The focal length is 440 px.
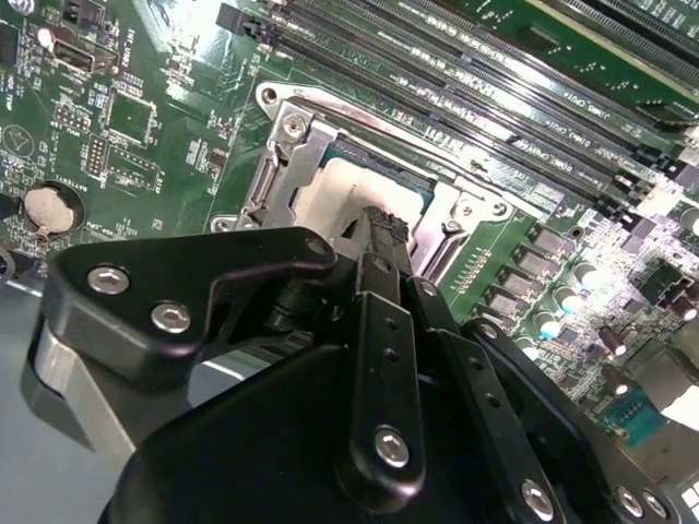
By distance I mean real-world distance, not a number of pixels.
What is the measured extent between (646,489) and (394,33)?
13.6cm

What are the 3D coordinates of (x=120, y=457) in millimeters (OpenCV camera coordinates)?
(-33, 28, 62)

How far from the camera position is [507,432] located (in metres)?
0.076

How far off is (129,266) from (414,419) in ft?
0.179

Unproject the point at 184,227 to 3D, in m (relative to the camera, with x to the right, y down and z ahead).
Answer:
(-0.067, -0.013, 0.178)

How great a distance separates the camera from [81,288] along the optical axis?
0.066 meters

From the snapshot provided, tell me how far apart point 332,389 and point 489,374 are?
3.6 centimetres

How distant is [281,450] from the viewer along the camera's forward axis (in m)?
0.062

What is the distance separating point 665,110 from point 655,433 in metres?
0.143

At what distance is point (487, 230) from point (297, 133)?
0.081 m

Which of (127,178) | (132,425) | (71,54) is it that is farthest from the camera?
(127,178)

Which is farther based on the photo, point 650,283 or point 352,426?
point 650,283

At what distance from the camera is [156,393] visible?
68 millimetres

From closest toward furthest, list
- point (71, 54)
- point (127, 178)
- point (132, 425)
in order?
point (132, 425), point (71, 54), point (127, 178)

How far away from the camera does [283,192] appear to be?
161 mm

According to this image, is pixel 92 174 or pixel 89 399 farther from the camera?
pixel 92 174

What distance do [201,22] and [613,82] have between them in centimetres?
13.1

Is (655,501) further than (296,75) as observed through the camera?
No

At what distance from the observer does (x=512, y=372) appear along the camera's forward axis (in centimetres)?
10.6

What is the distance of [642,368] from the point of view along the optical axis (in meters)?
0.183

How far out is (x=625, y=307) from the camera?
17.8 centimetres

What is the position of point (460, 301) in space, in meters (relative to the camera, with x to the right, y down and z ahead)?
(0.048, 0.018, 0.184)

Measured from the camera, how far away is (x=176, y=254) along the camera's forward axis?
8.3cm
